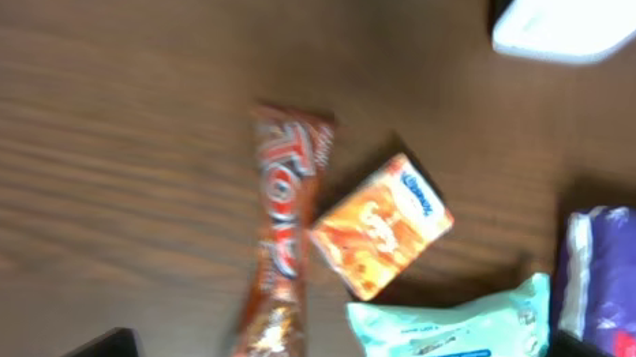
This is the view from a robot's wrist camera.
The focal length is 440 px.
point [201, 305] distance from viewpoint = 26.6 cm
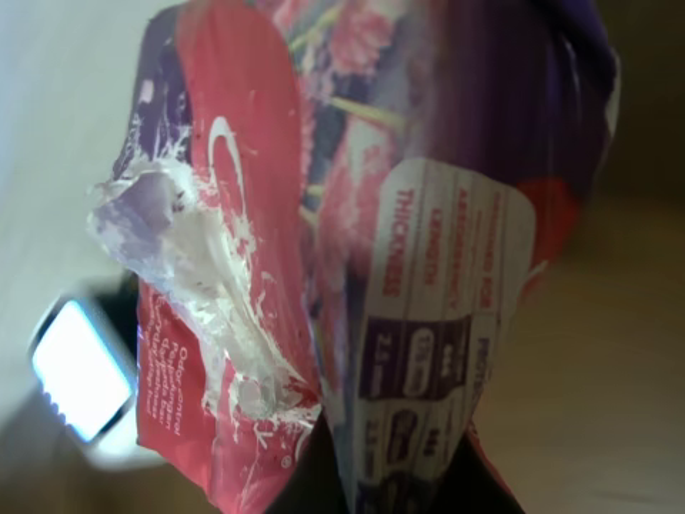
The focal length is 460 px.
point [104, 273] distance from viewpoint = 41.2 cm
